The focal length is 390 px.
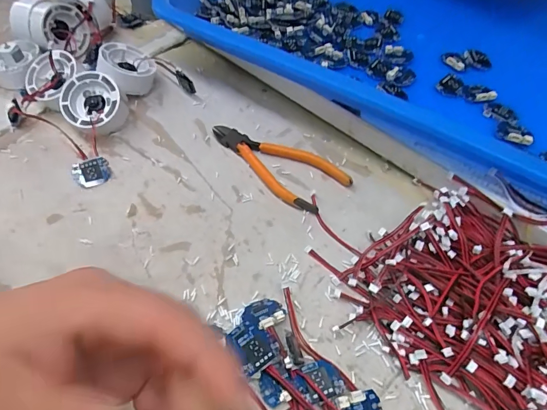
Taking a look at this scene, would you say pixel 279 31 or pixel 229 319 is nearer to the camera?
pixel 229 319

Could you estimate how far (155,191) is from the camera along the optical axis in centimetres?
32.7

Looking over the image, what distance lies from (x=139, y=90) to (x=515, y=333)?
1.246 ft

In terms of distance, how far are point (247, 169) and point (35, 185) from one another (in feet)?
0.598

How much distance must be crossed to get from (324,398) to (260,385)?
3.8 cm

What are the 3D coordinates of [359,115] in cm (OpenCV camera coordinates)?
(7.5, -7.8, 33.8)

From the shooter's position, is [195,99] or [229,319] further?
[195,99]

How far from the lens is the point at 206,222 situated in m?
0.308

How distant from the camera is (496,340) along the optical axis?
23.7cm

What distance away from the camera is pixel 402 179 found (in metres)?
0.332

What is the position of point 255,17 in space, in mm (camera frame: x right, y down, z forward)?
(-19, -195, 402)

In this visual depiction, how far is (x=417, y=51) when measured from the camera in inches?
15.05

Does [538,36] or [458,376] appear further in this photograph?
[538,36]

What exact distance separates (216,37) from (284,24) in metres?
0.086

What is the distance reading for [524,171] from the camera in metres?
0.289

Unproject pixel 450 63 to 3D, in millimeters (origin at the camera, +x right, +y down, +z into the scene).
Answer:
(169, -135, 368)

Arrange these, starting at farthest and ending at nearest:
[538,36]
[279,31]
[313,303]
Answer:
[538,36], [279,31], [313,303]

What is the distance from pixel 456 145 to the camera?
0.304 metres

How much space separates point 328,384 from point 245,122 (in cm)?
24.4

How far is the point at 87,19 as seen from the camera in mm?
442

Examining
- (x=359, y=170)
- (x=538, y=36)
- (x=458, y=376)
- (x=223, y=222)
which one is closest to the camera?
(x=458, y=376)

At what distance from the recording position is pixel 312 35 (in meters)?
0.382

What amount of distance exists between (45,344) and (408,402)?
0.660 ft
